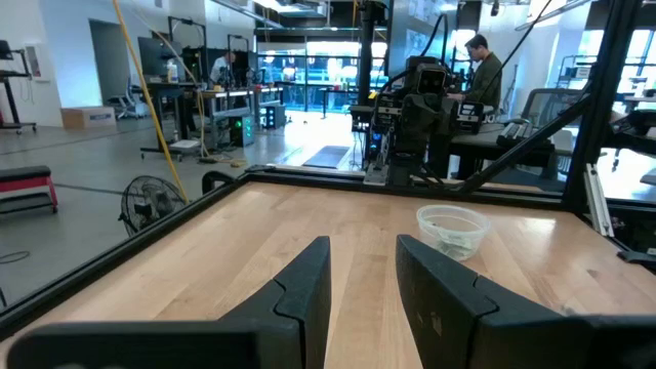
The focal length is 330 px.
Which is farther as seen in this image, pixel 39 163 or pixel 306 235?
pixel 39 163

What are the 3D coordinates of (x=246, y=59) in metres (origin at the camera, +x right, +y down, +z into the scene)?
(-1.313, -1.999, 5.158)

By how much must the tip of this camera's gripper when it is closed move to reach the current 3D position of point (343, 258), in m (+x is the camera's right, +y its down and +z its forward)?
(0.009, 0.083, 0.370)

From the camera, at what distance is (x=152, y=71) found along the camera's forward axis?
4015 millimetres

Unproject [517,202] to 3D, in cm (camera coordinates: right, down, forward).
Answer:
(39.9, 3.1, 70.6)

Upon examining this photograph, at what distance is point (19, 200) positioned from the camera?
2.620 meters

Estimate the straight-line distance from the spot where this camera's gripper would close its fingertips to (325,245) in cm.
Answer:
1.8

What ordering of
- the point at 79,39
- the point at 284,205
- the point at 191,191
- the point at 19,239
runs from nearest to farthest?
the point at 284,205
the point at 19,239
the point at 191,191
the point at 79,39

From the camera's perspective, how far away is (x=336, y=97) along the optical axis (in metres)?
5.180

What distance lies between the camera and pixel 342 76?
5.115 m

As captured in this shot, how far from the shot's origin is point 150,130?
227.38 inches

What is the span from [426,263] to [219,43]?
19.781ft

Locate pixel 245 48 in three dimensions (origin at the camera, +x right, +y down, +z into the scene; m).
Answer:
(-1.377, -2.253, 5.340)

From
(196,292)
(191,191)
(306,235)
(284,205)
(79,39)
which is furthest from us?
(79,39)

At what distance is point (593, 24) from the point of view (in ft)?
14.865

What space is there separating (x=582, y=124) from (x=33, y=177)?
11.262ft

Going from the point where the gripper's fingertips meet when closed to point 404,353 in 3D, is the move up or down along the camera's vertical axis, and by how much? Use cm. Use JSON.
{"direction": "down", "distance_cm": 13.8}

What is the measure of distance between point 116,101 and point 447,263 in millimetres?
7454

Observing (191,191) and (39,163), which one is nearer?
(191,191)

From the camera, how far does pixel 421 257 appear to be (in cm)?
8.6

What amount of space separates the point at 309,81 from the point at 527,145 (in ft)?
16.120

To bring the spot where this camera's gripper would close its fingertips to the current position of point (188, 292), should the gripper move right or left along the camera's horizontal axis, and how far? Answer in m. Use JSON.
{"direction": "left", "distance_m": 0.180}

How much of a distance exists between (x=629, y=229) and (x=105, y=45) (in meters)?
7.349

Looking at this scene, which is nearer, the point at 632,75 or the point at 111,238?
the point at 111,238

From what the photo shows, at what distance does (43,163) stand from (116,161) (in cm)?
74.6

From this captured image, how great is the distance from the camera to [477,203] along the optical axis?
719 millimetres

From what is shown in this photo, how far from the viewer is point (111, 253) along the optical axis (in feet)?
1.434
